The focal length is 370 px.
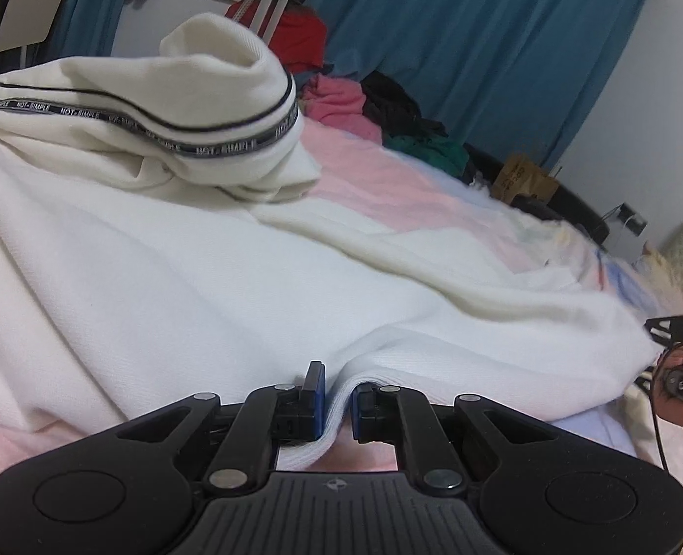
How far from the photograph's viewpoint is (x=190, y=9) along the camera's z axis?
1235 millimetres

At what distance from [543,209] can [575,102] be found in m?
1.094

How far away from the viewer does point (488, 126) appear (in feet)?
5.752

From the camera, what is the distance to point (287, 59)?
3.829ft

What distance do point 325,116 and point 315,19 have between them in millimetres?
386

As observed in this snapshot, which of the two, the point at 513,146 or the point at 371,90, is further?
the point at 513,146

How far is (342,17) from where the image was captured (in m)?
1.332

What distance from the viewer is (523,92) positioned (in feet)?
5.357

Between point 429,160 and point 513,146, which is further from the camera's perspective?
point 513,146

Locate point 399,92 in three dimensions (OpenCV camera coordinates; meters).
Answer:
(0.262, -0.831, 1.488)

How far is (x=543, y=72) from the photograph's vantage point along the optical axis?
1.554 metres

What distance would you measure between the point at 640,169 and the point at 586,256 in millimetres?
1214

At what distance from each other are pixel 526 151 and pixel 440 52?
0.780 metres

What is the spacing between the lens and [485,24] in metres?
1.391

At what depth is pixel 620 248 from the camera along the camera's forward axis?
1434 mm

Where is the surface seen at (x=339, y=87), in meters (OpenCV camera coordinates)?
(-0.005, -0.777, 1.362)

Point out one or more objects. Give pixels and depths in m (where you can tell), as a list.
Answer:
- pink bedsheet [383, 178]
- white garment [197, 262]
- chair [25, 2]
- brown paper bag [525, 183]: 1.603 m

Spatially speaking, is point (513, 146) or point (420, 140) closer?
point (420, 140)
